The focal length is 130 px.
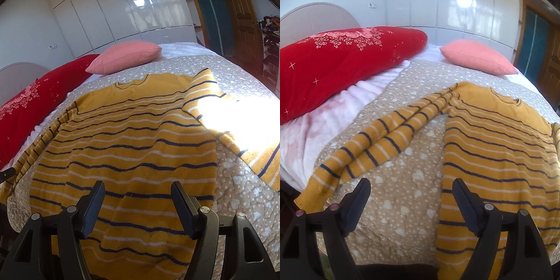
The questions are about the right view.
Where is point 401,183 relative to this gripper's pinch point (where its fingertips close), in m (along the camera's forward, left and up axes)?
(0.052, 0.018, -0.022)

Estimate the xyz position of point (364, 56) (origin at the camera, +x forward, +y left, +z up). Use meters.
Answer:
(0.348, 0.178, 0.281)

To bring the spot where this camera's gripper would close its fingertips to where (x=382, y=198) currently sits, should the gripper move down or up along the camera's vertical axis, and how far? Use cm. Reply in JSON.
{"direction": "down", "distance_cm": 4.3}

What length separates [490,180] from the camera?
0.188 m

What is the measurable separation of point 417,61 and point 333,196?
633 mm

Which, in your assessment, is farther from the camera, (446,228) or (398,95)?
(398,95)

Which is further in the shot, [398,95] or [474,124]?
[398,95]

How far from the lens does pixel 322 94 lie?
311mm

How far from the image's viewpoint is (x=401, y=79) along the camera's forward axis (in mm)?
430

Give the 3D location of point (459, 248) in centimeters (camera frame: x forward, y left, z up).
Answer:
(12.2, -5.4, -13.8)

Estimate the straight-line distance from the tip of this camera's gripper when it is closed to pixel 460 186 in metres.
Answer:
0.052

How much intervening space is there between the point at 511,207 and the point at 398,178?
0.187 m

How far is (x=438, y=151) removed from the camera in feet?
0.755

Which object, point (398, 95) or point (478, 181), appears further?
point (398, 95)

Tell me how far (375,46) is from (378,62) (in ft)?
0.220

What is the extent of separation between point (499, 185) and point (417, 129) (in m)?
0.173

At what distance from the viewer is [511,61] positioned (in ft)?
4.986

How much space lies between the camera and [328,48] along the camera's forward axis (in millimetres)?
241

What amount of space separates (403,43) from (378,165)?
1.898ft

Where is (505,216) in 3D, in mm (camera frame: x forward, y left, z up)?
(61, -55, -48)

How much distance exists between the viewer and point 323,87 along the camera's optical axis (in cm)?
29.9

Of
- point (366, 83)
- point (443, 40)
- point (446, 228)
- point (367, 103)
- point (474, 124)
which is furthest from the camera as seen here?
point (443, 40)

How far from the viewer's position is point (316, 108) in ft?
1.084

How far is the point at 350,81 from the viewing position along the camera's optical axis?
37.0 centimetres

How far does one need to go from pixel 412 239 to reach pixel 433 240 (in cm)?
3.2

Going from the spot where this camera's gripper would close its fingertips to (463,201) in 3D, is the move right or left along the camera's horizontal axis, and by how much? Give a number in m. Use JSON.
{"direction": "right", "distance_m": 0.041}

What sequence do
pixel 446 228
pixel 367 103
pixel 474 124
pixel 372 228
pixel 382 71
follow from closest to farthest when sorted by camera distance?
pixel 446 228, pixel 372 228, pixel 474 124, pixel 367 103, pixel 382 71
